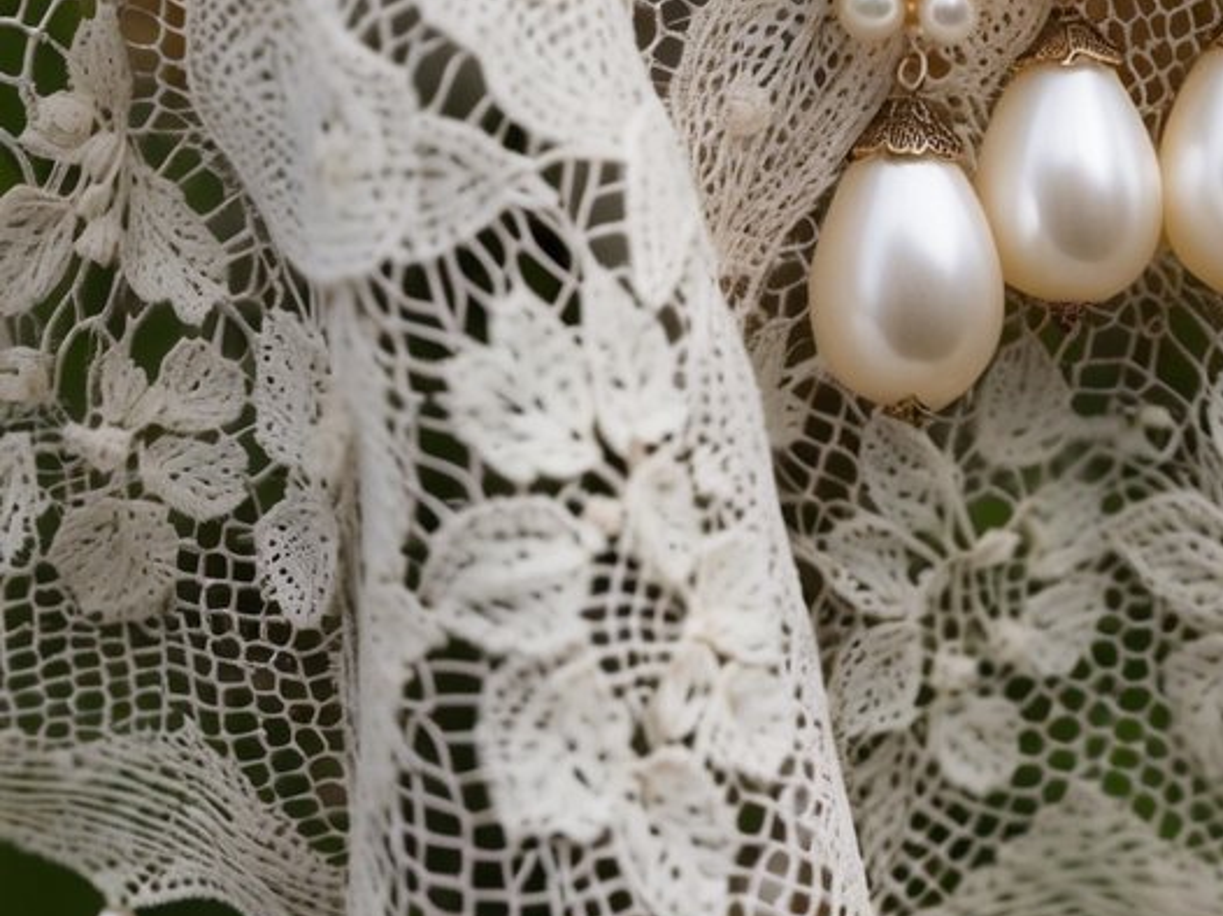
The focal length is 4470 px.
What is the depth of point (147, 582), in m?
0.357
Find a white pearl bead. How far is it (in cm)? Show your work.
Position in the image: (905, 280)
Endpoints: (900, 156), (912, 396)
Size in the image = √((912 - 900)² + (396 - 156)²) = 240 px
Actual size ≈ 1.8 cm
Depth = focal length · actual size / size in the image = 4470 · 1.8 / 240 = 33.5 cm
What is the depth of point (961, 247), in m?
0.343
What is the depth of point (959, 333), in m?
0.342
